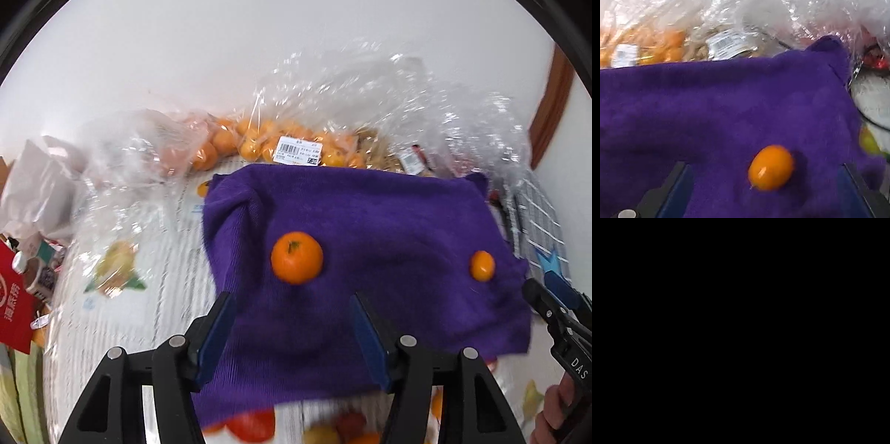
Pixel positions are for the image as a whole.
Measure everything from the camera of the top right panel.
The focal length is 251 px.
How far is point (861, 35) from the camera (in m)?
0.255
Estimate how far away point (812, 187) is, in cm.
17.3
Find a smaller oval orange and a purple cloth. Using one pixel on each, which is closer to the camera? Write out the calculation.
Smaller oval orange: pixel (770, 166), depth ≈ 18.2 cm
Purple cloth: pixel (710, 133), depth ≈ 23.9 cm
Comparison: 18.2 < 23.9
Closer to the camera: smaller oval orange
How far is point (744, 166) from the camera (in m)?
0.210
